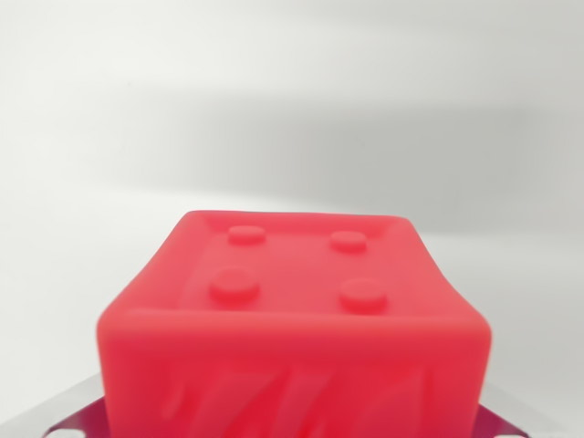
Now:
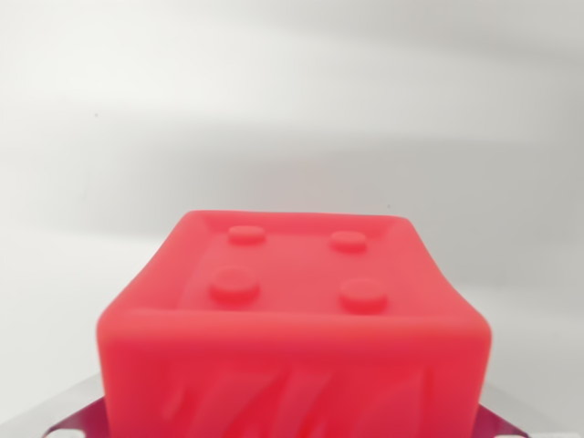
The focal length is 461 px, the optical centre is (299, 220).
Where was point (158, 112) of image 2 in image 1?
[170, 78]
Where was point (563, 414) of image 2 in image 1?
[515, 312]
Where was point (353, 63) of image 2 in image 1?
[320, 29]
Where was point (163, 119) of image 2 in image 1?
[175, 84]
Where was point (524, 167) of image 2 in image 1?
[462, 105]
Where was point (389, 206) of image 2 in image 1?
[357, 144]
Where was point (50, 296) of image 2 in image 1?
[92, 234]
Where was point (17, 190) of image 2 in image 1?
[63, 148]
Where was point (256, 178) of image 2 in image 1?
[251, 127]
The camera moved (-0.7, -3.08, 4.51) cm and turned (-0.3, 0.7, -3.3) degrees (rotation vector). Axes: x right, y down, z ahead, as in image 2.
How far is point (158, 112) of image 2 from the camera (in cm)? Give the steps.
Match in image 1: (170, 78)
Lens distortion: small
Corrected for the turn = (170, 78) rotated by (0.3, -0.7, 3.3) degrees = (172, 67)
Disparity in y = 67 − 112 = -45 px
Pixels from centre = 67 − 220 = -153 px
Depth = (focal length × move down − pixels from centre × move ahead) ÷ disparity = (461 × (-3.08) − (-153) × 4.51) ÷ (-45) = (-1419.88 − (-690.03)) ÷ (-45) = -729.85 ÷ (-45) = 16.2 cm
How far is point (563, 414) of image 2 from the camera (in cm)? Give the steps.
Match in image 1: (515, 312)
Lens distortion: small
Corrected for the turn = (515, 312) rotated by (0.3, -0.7, 3.3) degrees = (502, 321)
Disparity in y = 321 − 414 = -93 px
Pixels from centre = 321 − 220 = 101 px
Depth = (focal length × move down − pixels from centre × move ahead) ÷ disparity = (461 × (-3.08) − 101 × 4.51) ÷ (-93) = (-1419.88 − 455.51) ÷ (-93) = -1875.39 ÷ (-93) = 20.2 cm
